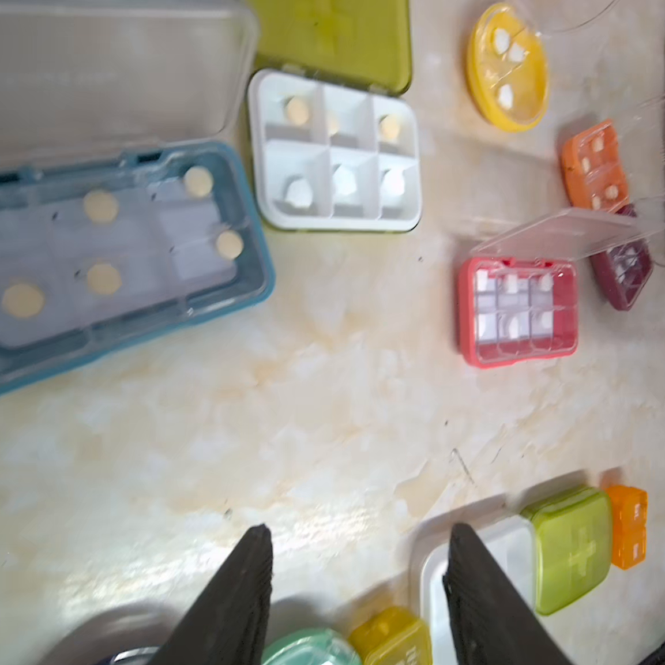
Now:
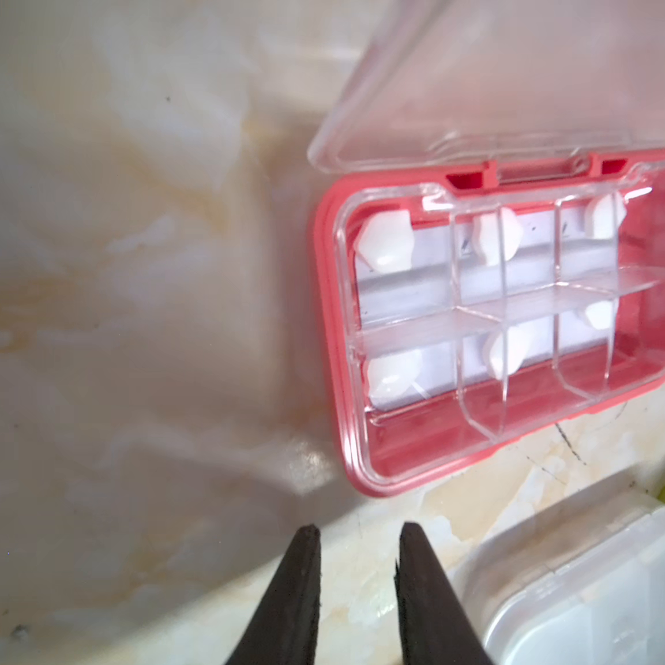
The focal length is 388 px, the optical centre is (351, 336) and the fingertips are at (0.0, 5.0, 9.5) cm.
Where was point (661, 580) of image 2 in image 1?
[513, 555]
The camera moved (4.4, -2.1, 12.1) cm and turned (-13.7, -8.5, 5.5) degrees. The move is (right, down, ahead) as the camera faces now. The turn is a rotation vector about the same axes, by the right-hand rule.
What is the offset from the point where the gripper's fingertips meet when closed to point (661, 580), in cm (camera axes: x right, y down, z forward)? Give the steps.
Same point in image 1: (513, 555)
Lens distortion: small
Corrected for the turn = (513, 555) rotated by (13.7, 8.5, -5.5) degrees = (582, 439)
Disparity in y = 439 - 580 = -141 px
Pixels from centre = 439 - 336 = 103 px
Depth = (focal length · move down - pixels from centre · move ahead) / disparity = (388 · (-2.1) - 103 · 12.1) / (-141) = (-814.8 - 1246.3) / (-141) = -2061.1 / (-141) = 14.6 cm
Right of the camera ≈ 11.7 cm
Down from the camera ≈ 8.7 cm
From the fingertips = (right, down, depth) - fingertips = (11.7, 8.7, 14.6) - (0.0, 5.0, 9.5) = (11.7, 3.7, 5.1) cm
If I closed now, would that point be between the fingertips? no
